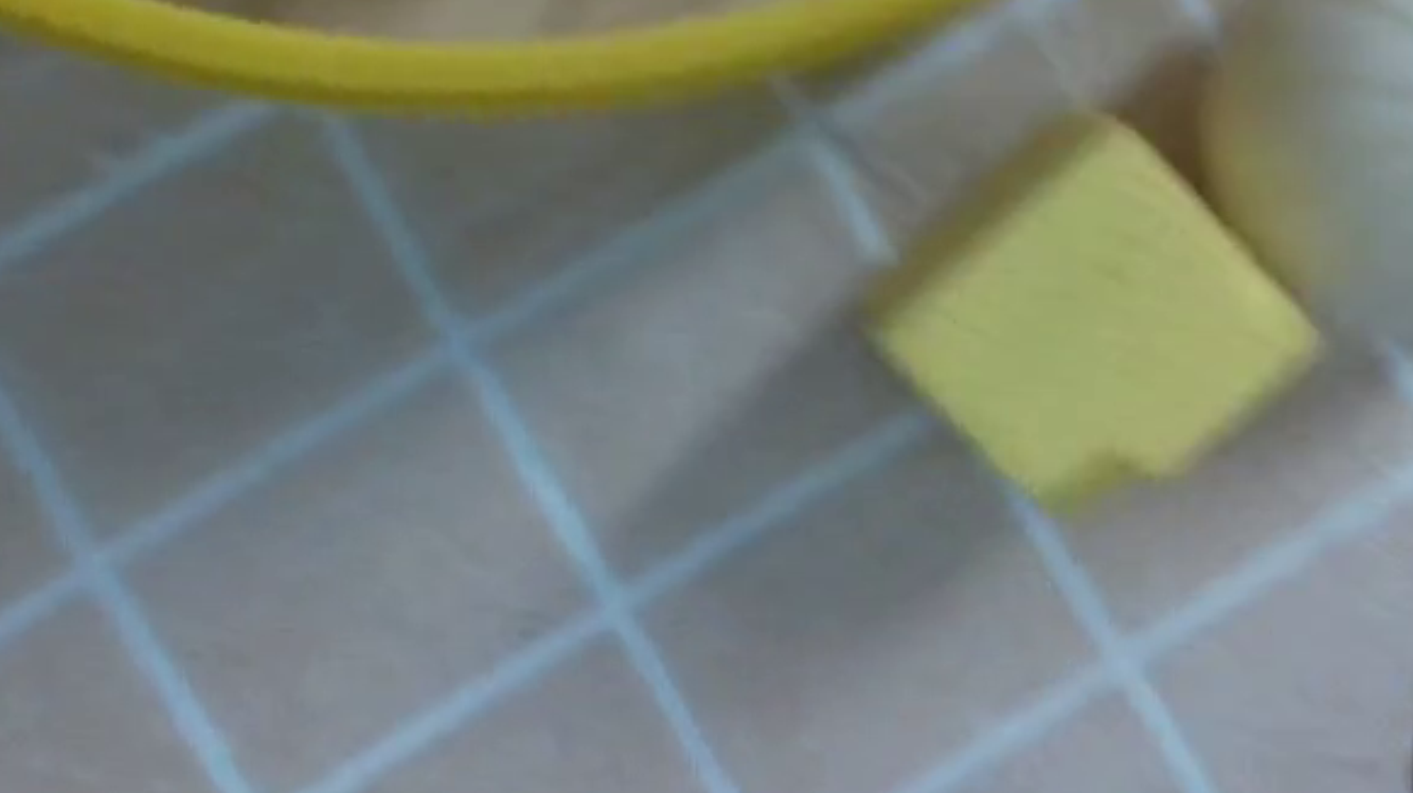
How broad is the yellow block? (in cm)
3.6 cm.
Distance of the yellow block from the lens? (in cm)
23.5 cm.
